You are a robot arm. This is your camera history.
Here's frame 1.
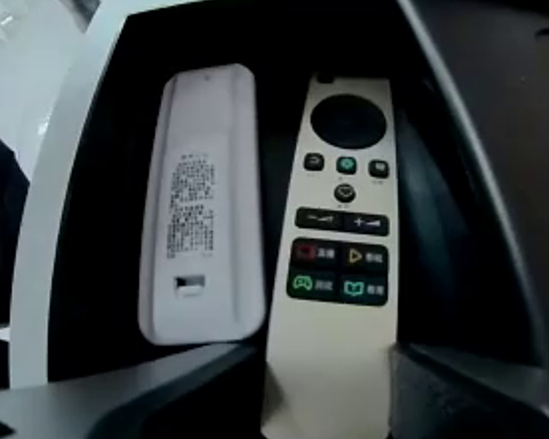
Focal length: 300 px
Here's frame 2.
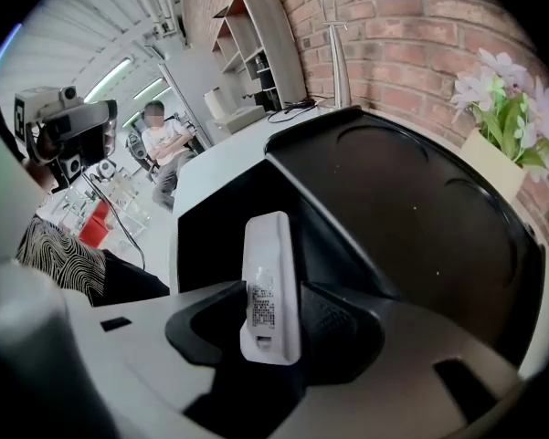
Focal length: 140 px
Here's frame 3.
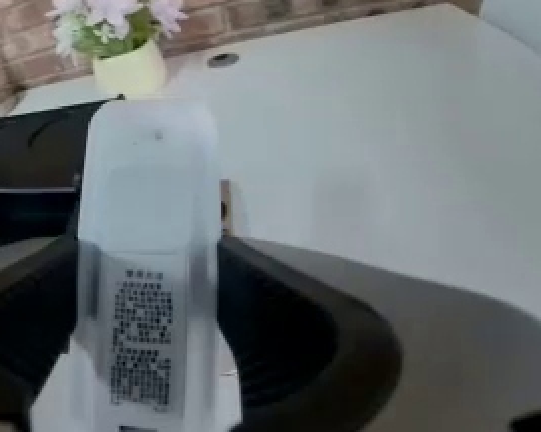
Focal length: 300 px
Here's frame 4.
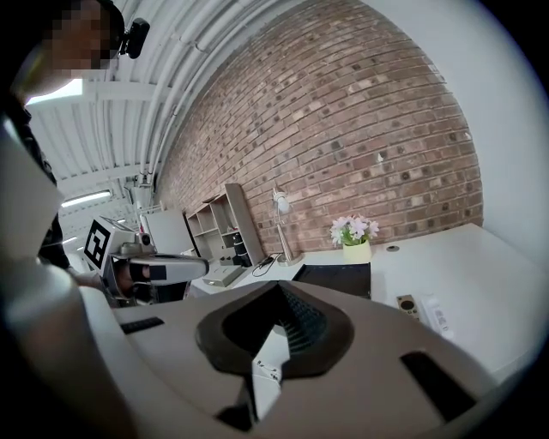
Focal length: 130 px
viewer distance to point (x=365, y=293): 26 cm
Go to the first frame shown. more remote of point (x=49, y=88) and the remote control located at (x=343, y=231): point (x=49, y=88)
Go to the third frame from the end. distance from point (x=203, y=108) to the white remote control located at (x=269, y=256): 182 cm
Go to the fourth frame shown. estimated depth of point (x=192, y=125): 113 cm
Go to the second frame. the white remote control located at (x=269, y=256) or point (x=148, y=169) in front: the white remote control located at (x=269, y=256)
